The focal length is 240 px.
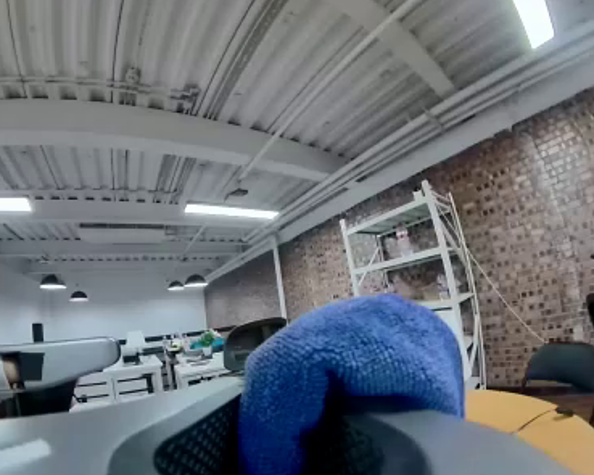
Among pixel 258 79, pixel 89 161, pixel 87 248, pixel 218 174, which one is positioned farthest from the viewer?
pixel 87 248

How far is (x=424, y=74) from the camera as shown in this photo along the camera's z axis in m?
1.643

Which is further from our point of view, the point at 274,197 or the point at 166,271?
the point at 166,271

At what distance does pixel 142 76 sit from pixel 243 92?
816 millimetres

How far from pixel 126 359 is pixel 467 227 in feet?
12.582

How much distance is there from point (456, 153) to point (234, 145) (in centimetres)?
215.2

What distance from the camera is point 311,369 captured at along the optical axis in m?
0.072

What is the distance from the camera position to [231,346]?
83.7cm

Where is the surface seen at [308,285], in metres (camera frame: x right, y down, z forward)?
(0.190, 0.790, 3.937)

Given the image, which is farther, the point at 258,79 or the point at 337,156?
the point at 337,156

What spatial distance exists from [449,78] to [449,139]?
59.4 centimetres

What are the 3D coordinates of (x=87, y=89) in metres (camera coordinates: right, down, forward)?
(-1.579, -1.203, 1.363)

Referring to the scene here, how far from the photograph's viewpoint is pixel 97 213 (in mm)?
2837

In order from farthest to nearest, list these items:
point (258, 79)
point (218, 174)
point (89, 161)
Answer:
point (218, 174), point (89, 161), point (258, 79)

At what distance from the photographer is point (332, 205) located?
355.6cm

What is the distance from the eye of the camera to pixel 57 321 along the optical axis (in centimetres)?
311.1

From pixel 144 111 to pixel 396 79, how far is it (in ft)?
7.147

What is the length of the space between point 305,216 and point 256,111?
2.145m

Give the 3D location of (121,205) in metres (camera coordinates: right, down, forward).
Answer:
(-2.562, -0.525, 3.073)

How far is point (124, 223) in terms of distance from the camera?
3.140m

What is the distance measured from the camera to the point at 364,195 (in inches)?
121.92

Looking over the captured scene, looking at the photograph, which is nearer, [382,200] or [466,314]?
[466,314]

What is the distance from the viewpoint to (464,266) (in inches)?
80.58
